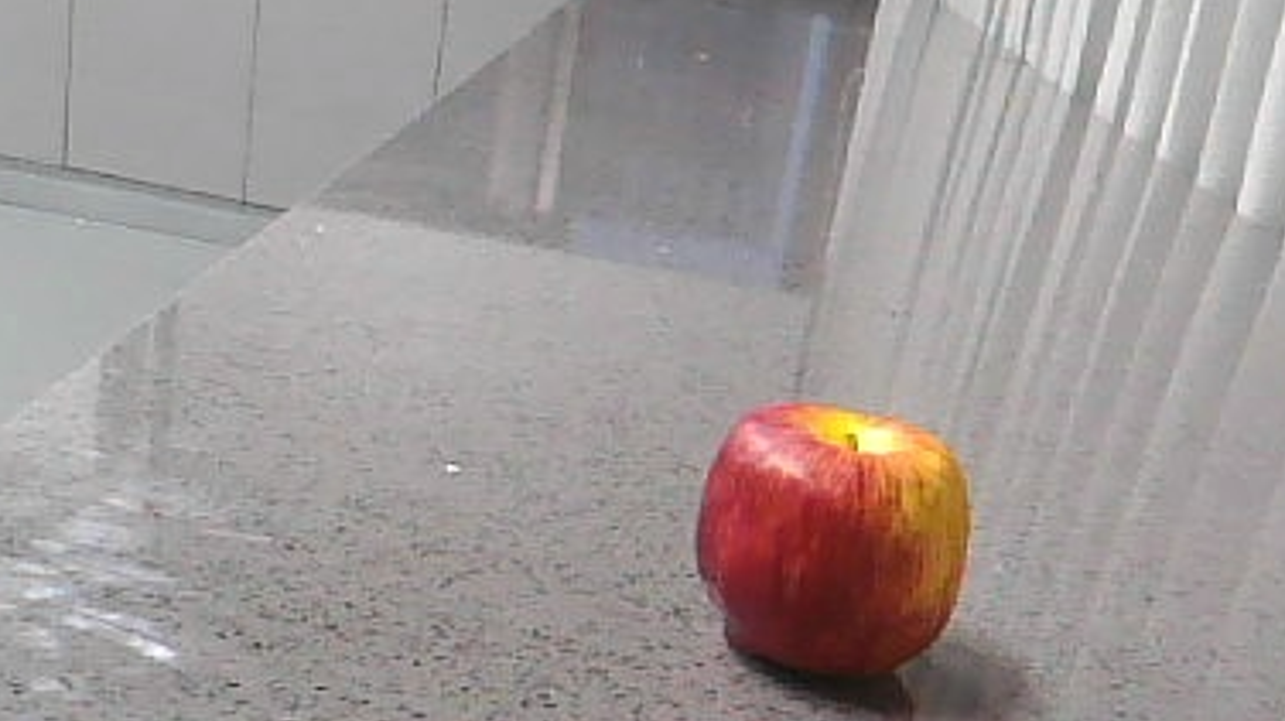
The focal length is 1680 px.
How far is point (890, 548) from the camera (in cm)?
41.7
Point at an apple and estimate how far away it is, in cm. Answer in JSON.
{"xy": [839, 510], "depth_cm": 41.6}
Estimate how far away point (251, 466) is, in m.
0.51
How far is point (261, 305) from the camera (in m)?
0.67
